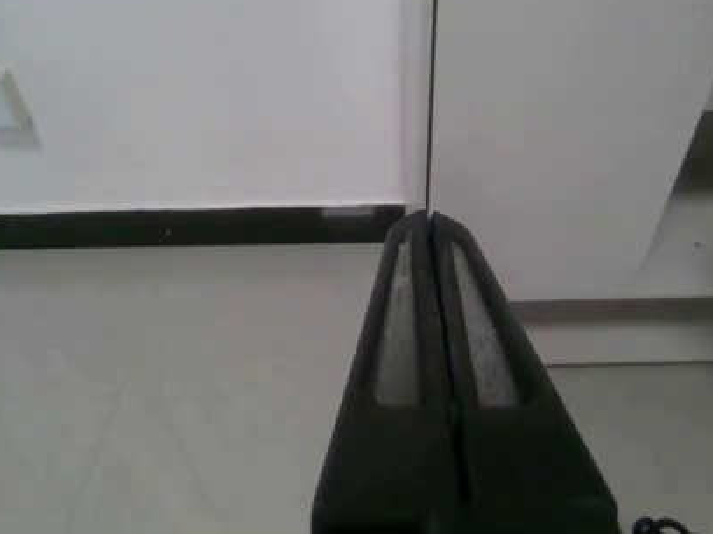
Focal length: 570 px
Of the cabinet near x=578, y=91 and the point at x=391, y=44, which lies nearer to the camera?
The cabinet near x=578, y=91
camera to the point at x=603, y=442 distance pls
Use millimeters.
Roughly 733 millimeters
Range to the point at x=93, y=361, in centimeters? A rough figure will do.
Roughly 85 centimeters
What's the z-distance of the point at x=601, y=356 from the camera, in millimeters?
Roughly 813 millimeters
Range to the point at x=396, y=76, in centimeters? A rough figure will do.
Roughly 81 centimeters
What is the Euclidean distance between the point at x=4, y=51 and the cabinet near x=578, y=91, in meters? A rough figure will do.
Roughly 0.76 meters
